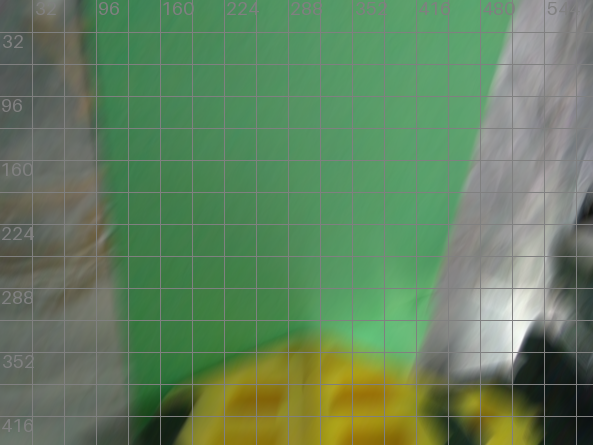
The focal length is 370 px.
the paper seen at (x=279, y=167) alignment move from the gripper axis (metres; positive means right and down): (-0.01, -0.05)
